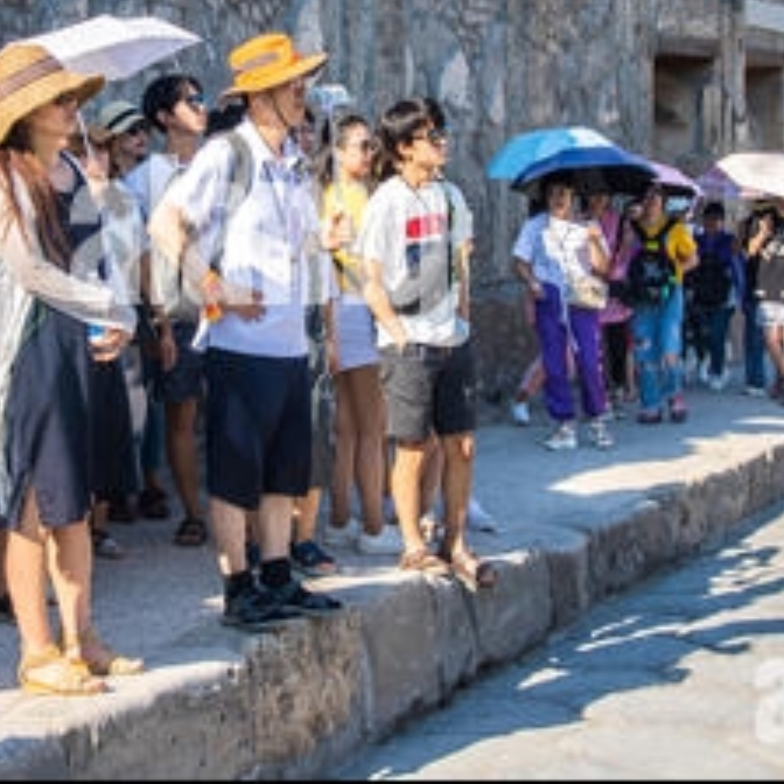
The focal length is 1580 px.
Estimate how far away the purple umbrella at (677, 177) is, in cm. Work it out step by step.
Edge pixels: (654, 172), (701, 188)
True size ≈ 32.9 cm
Size in pixels = √((701 - 654)² + (188 - 172)²) = 50 px
Distance = focal length × true size / size in pixels = 1580 × 32.9 / 50 = 1039.6 cm
